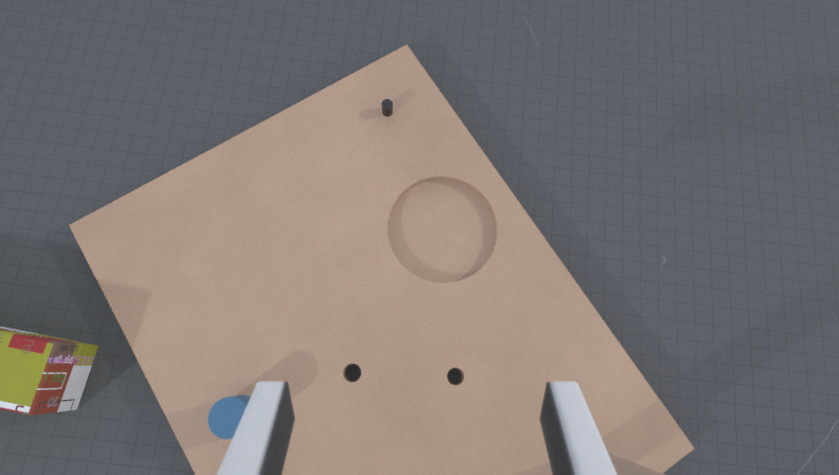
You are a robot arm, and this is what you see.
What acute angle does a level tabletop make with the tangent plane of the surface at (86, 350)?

89°

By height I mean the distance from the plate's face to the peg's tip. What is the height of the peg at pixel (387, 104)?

0.007 metres

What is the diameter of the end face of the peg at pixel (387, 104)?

0.005 metres

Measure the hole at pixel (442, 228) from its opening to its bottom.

0.004 metres

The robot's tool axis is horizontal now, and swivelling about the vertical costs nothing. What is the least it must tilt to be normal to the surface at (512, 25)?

90°

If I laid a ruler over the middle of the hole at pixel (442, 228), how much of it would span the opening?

0.049 metres

